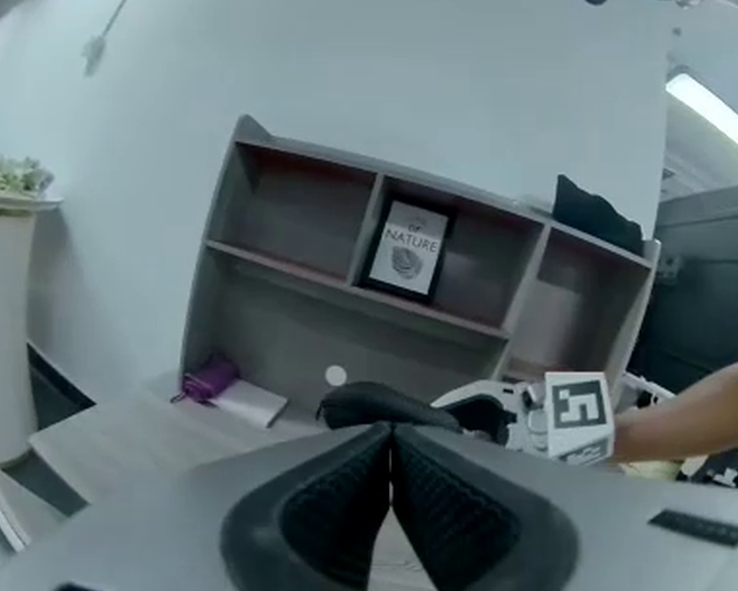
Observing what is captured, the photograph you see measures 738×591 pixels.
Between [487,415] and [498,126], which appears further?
[498,126]

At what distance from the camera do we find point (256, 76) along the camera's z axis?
624mm

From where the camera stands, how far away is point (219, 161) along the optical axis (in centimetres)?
66.0

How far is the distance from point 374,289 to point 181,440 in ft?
1.520

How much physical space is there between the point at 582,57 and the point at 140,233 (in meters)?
1.291

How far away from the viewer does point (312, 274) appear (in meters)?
0.526

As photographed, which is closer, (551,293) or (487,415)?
(487,415)

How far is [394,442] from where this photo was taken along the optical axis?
0.106 m

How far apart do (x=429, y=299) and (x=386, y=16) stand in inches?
28.33

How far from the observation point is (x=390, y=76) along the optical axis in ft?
1.899

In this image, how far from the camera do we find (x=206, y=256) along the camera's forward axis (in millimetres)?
551

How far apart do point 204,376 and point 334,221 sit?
452 millimetres

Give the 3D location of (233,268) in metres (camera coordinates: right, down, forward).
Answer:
(-0.319, -0.062, 0.654)

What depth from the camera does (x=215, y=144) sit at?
0.658m

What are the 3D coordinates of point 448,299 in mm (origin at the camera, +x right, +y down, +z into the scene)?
(170, 9, 611)

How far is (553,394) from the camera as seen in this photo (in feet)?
0.844

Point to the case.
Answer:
(386, 409)

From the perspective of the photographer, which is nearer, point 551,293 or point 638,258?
point 638,258
